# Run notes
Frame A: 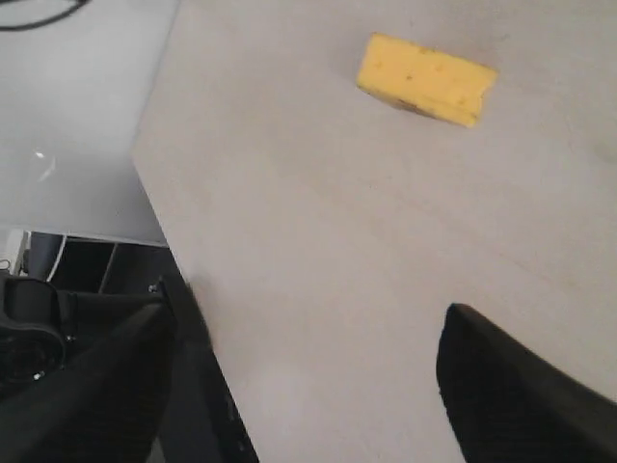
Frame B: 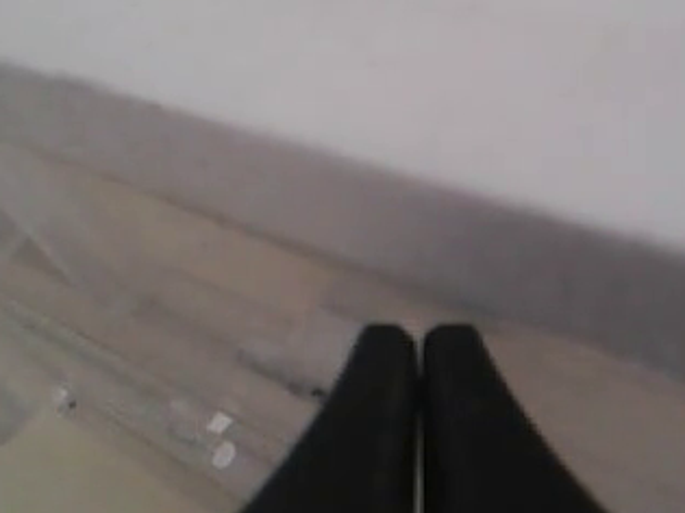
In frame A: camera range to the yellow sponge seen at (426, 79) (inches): 10.5
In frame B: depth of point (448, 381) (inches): 4.0
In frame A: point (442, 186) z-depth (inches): 11.2
